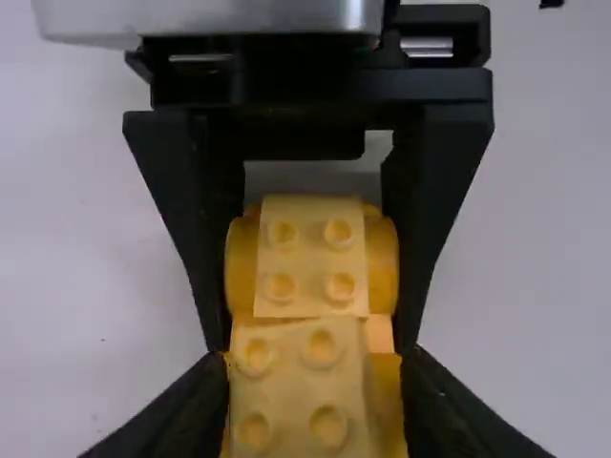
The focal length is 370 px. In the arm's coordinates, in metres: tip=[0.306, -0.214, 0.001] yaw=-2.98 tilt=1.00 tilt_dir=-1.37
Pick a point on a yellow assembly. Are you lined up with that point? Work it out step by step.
Yellow assembly: pixel (302, 367)
Going straight down, the gripper lands at: (315, 367)
Error right in the picture ≈ -0.003 m
Error up in the picture ≈ -0.001 m
Picture right, in the arm's axes = (cos(yaw), sin(yaw)) = (cos(-2.98), sin(-2.98)) = (-0.987, -0.161)
Picture up, in the arm's axes = (-sin(yaw), cos(yaw)) = (0.161, -0.987)
Move = error right · picture right + error up · picture up = -0.003 · (-0.987, -0.161) + (-0.001) · (0.161, -0.987) = (0.003, 0.001) m
Target = tip + move = (0.306, -0.214) + (0.003, 0.001) = (0.309, -0.213) m
Length of the move = √(0.003² + 0.001²) = 0.003 m
Lined up (within 0.02 m)? 0.003 < 0.02, so yes
